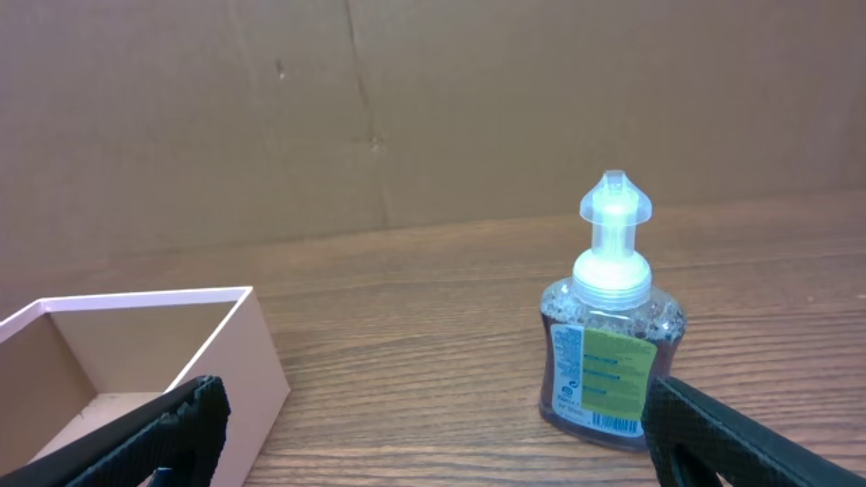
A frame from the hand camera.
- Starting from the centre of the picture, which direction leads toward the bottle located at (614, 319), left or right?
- Right.
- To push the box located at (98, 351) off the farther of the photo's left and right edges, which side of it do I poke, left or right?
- Left.
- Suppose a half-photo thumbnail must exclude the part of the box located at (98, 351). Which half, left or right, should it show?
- Right.
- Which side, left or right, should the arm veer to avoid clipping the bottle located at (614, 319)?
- Left.
